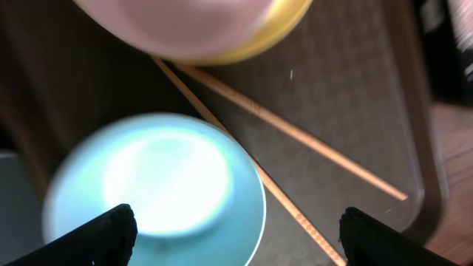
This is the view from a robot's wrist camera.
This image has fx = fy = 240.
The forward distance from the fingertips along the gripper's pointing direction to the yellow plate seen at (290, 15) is 12.8 cm.
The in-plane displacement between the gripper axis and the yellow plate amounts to 3.9 cm right and 7.2 cm up.
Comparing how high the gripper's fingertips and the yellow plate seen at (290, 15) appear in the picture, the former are lower.
